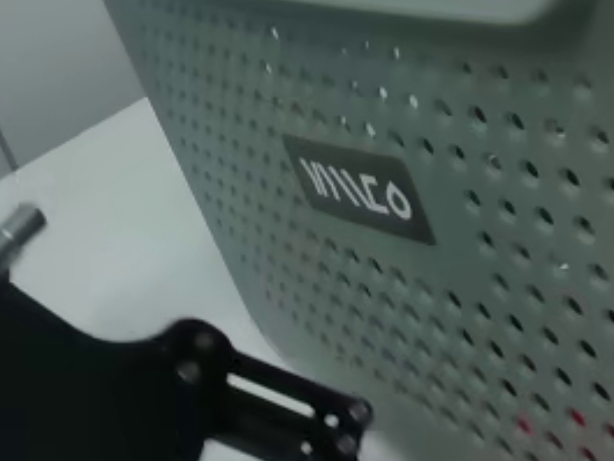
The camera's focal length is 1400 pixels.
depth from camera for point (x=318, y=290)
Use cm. 38.5 cm
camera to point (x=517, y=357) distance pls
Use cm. 30.6 cm
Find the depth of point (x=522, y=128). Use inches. 10.3 in
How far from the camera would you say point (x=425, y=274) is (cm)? 32.0 cm
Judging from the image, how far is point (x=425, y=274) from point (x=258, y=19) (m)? 0.069 m
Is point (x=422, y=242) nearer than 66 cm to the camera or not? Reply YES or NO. YES
